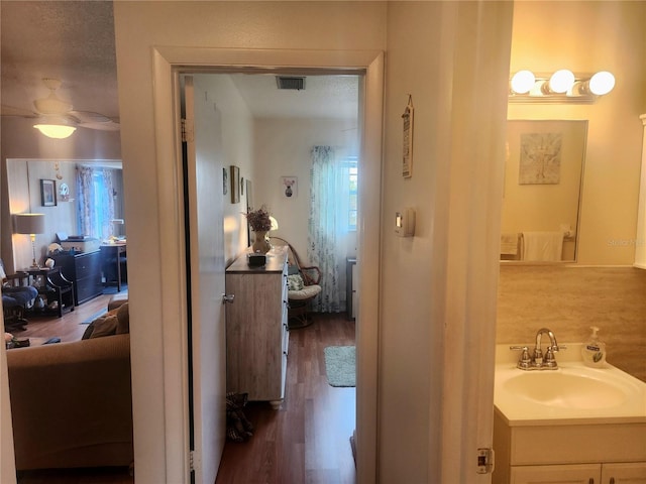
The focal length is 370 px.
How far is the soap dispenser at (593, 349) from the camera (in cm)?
148.8
